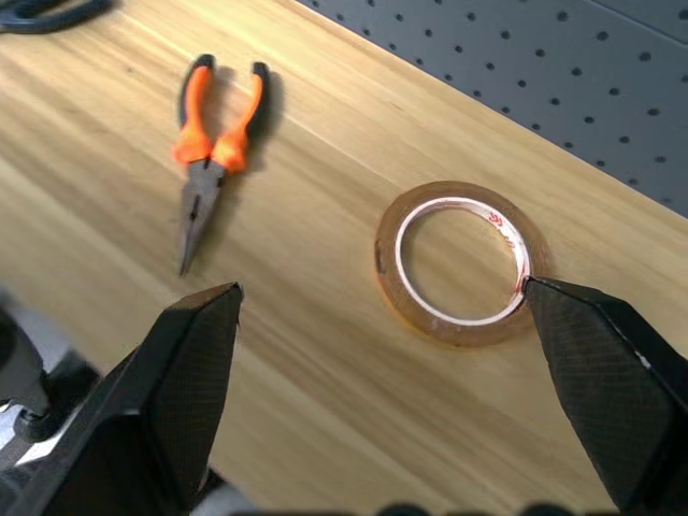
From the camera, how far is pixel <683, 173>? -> approx. 26.8 cm
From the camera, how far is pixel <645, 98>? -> approx. 24.6 cm
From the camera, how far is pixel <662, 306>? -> approx. 26.6 cm
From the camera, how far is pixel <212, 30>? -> approx. 32.7 cm
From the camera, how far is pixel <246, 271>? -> approx. 25.3 cm
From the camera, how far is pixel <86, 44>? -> approx. 31.4 cm
